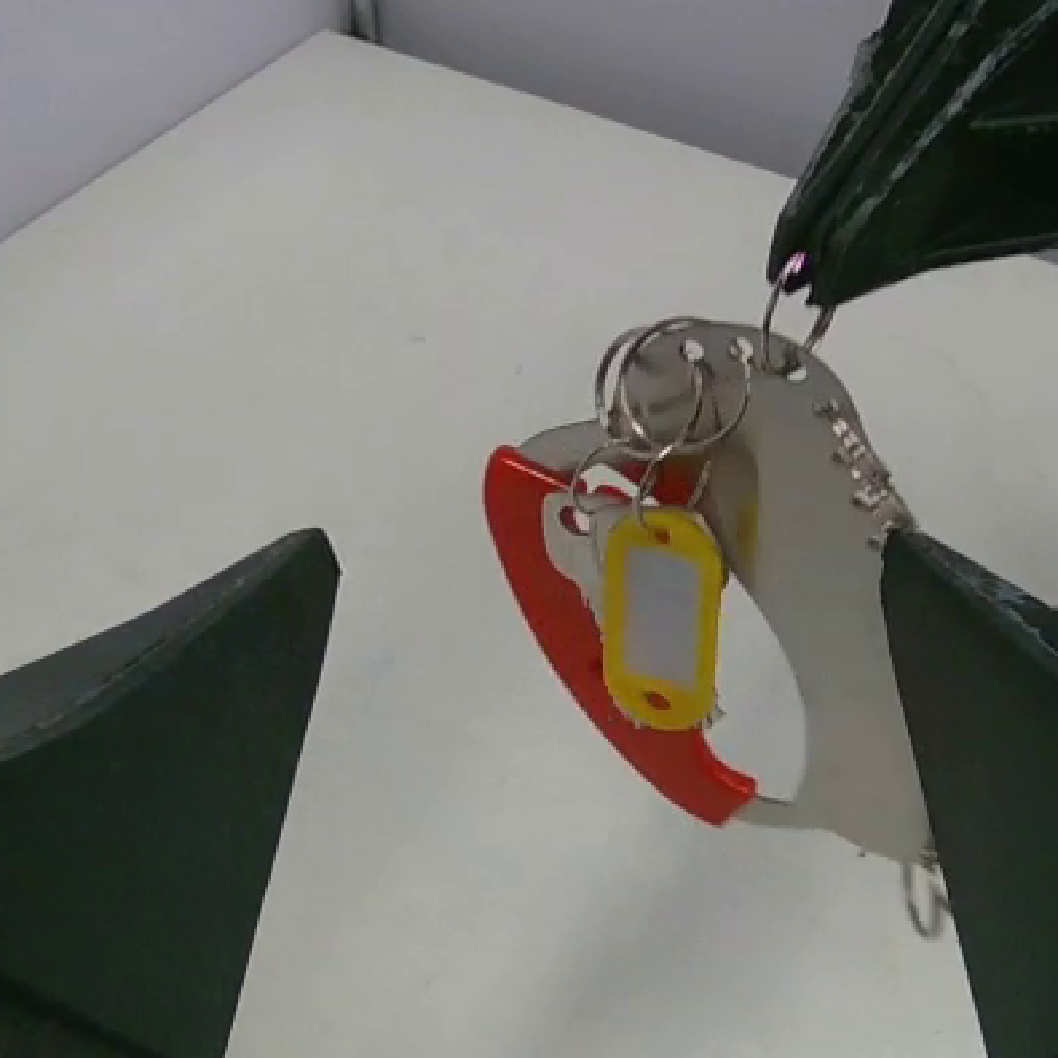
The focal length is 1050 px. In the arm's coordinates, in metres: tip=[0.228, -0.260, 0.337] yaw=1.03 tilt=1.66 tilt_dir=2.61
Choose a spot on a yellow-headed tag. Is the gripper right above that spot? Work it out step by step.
Yellow-headed tag: at (662, 620)
Spot straight below the gripper: below the image
Error right in the image ≈ 0.013 m
Error up in the image ≈ 0.021 m
Image right, in the arm's axes = (cos(yaw), sin(yaw)) = (cos(1.03), sin(1.03)) = (0.515, 0.857)
Image up, in the arm's axes = (-sin(yaw), cos(yaw)) = (-0.857, 0.515)
Move = error right × image right + error up × image up = 0.013 × (0.515, 0.857) + 0.021 × (-0.857, 0.515) = (-0.011, 0.022) m
Target = tip + move = (0.228, -0.260) + (-0.011, 0.022) = (0.217, -0.238) m
Length of the move = √((-0.011)² + 0.022²) = 0.025 m
Lined up (within 0.02 m)? 0.025 ≥ 0.02, so no
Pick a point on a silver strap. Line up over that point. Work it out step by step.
Silver strap: at (810, 606)
Spot straight below the gripper: below the image
Error right in the image ≈ 0.039 m
Error up in the image ≈ 0.018 m
Image right, in the arm's axes = (cos(yaw), sin(yaw)) = (cos(1.03), sin(1.03)) = (0.515, 0.857)
Image up, in the arm's axes = (-sin(yaw), cos(yaw)) = (-0.857, 0.515)
Move = error right × image right + error up × image up = 0.039 × (0.515, 0.857) + 0.018 × (-0.857, 0.515) = (0.005, 0.043) m
Target = tip + move = (0.228, -0.260) + (0.005, 0.043) = (0.233, -0.217) m
Length of the move = √(0.005² + 0.043²) = 0.043 m
Lined up to begin with (within 0.02 m)? 0.043 ≥ 0.02, so no
